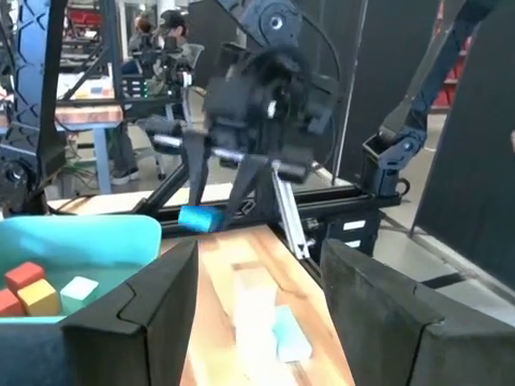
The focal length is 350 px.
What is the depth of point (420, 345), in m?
0.061
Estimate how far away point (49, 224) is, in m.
0.430
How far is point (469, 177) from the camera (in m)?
1.945
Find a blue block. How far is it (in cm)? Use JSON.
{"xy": [295, 350], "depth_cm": 34.5}
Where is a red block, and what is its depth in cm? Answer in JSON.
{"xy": [1, 306], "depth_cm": 35.4}
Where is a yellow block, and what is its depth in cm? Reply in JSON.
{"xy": [40, 298], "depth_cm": 36.7}
